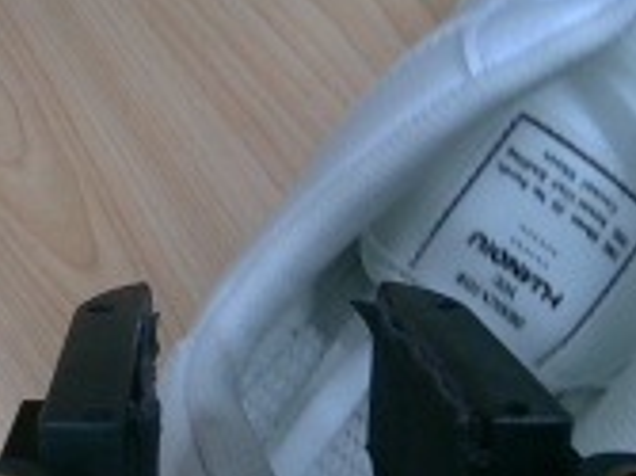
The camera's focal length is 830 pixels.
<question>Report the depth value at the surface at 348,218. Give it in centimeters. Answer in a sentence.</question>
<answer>From the viewpoint of this photo, the surface at 348,218 is 12.8 centimeters away.</answer>
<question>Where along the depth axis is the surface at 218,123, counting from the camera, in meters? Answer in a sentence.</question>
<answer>The surface at 218,123 sits 0.234 meters from the camera.</answer>
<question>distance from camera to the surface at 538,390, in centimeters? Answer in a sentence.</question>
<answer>The camera sees the surface at 538,390 at a depth of 8.1 centimeters.</answer>
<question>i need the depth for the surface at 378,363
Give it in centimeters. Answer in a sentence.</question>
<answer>The distance between the lens and the surface at 378,363 is 10.3 centimeters.</answer>
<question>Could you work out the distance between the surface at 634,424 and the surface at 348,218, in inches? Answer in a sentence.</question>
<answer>The distance of the surface at 634,424 from the surface at 348,218 is about 2.3 inches.</answer>
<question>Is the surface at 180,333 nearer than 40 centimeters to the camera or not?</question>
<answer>yes</answer>
